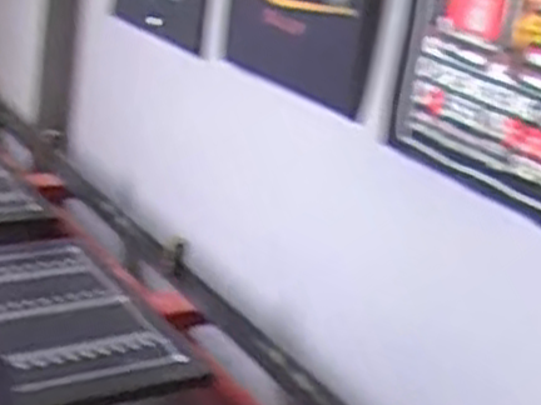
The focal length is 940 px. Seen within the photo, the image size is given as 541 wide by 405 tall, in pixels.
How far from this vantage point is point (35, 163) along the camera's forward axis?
1.691 m

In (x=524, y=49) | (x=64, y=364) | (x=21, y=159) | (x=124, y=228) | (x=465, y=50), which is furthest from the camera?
(x=21, y=159)

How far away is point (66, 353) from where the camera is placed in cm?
110.6

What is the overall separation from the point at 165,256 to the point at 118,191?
394 mm

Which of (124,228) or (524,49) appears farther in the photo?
(124,228)

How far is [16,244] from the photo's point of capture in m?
1.371

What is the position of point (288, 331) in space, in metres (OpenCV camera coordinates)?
(0.028, 0.205, 1.524)

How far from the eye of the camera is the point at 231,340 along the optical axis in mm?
1286

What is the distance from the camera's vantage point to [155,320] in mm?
1221

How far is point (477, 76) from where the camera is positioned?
957 mm

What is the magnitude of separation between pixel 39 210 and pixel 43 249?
0.342 feet

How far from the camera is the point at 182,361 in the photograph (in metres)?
1.119

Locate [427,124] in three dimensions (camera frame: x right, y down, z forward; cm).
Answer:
(17.2, -8.6, 103.4)

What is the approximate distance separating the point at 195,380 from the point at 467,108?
1.411 feet

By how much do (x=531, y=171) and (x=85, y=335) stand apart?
22.43 inches

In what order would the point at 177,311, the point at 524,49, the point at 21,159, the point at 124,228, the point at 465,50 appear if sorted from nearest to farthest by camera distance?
the point at 524,49
the point at 465,50
the point at 177,311
the point at 124,228
the point at 21,159

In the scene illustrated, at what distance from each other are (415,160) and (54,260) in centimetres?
53.7

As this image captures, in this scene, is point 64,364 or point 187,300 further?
point 187,300

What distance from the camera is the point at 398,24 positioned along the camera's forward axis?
1.041 metres

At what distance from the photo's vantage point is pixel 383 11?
1051 millimetres

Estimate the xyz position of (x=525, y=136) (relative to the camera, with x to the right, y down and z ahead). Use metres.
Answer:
(0.247, -0.064, 0.920)

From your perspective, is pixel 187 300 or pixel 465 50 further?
pixel 187 300

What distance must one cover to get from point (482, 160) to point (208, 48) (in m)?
0.567
